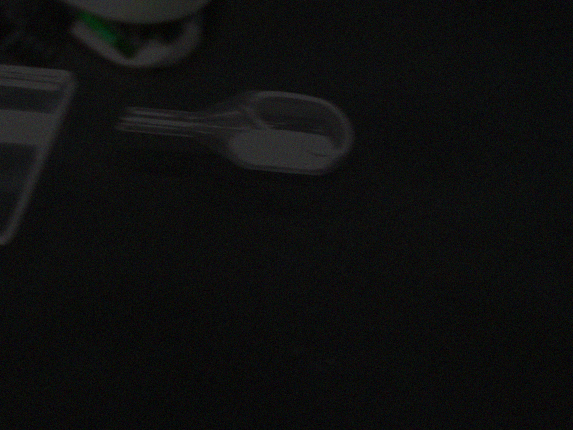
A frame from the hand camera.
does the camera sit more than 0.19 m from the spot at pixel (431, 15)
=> Yes
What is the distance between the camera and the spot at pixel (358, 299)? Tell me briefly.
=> Looks like 0.228 m.
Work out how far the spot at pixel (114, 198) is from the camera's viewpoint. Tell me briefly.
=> Its depth is about 0.251 m.
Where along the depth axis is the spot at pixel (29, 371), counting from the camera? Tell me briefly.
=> That's 0.212 m.
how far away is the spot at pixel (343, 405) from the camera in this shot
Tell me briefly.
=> About 0.207 m.
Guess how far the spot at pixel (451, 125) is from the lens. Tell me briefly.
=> It's roughly 0.274 m from the lens.
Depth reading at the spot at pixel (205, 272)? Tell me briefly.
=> About 0.233 m from the camera.
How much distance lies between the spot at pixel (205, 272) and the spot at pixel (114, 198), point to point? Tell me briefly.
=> It comes to 0.058 m.
